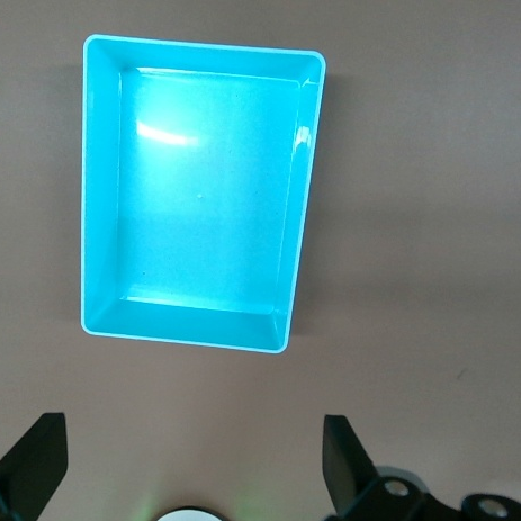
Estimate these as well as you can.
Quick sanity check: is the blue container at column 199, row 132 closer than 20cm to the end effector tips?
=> nope
